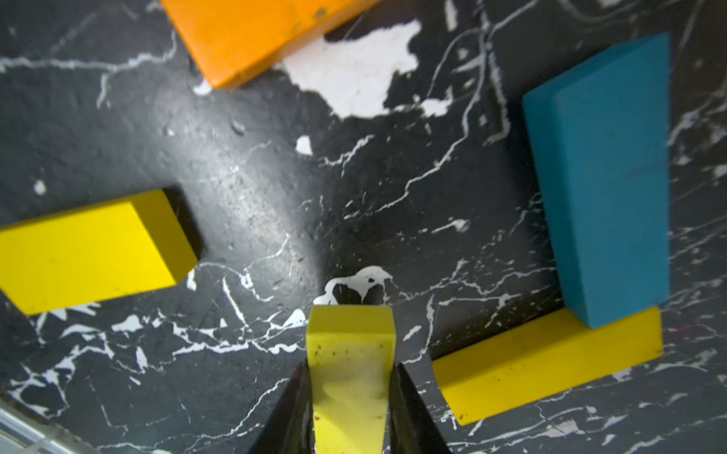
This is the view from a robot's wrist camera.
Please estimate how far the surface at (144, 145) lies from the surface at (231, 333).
around 7.9 centimetres
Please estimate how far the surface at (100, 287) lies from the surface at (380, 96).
around 11.4 centimetres
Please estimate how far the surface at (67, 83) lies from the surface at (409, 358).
around 16.1 centimetres
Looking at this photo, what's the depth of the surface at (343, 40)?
around 7.5 centimetres
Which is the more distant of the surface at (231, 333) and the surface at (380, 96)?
the surface at (231, 333)
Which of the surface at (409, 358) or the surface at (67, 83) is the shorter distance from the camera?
the surface at (67, 83)
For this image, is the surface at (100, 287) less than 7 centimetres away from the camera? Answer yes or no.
no
